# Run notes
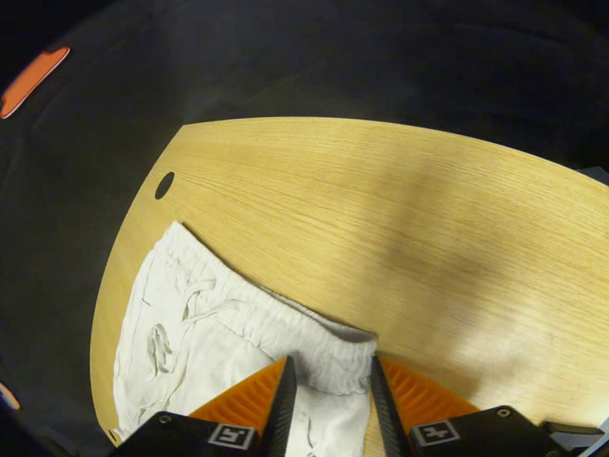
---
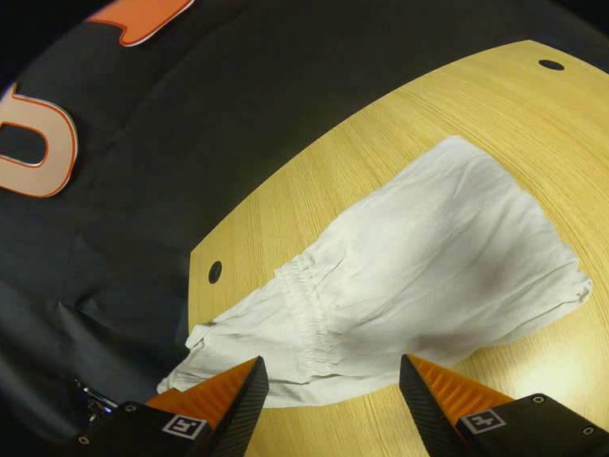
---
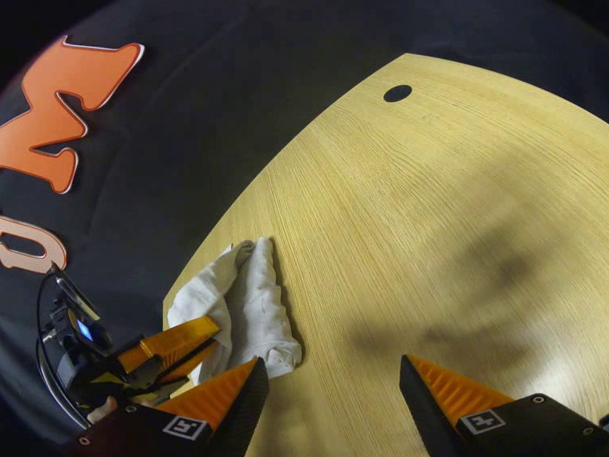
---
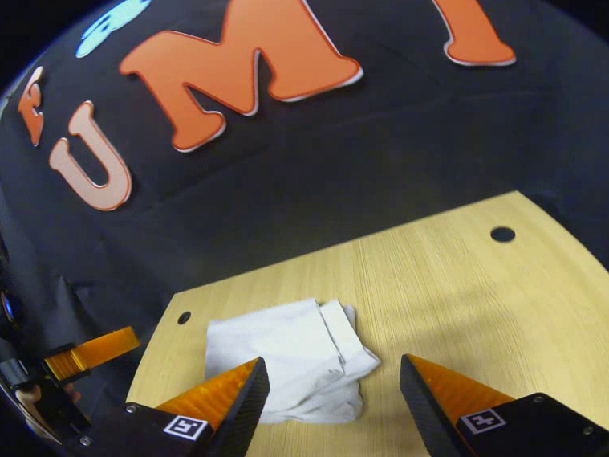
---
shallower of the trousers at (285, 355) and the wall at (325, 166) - The trousers.
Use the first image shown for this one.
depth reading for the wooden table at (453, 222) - 14.4 centimetres.
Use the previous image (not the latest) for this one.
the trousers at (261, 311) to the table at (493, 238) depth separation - 12.7 centimetres.
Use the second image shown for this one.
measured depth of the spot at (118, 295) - 55.7 centimetres.
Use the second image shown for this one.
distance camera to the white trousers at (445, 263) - 19.1 centimetres.
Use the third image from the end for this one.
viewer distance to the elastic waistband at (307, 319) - 27.0 centimetres.
